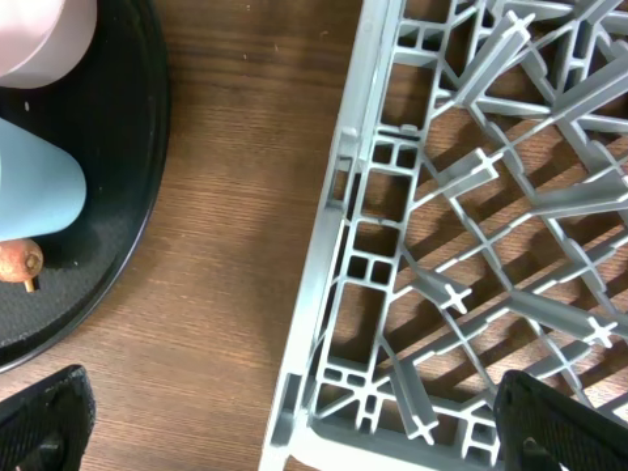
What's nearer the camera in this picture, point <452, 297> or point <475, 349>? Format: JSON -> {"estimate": "point <452, 297>"}
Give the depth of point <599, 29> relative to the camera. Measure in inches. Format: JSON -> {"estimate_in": 9.2}
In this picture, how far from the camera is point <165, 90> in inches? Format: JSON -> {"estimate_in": 10.1}
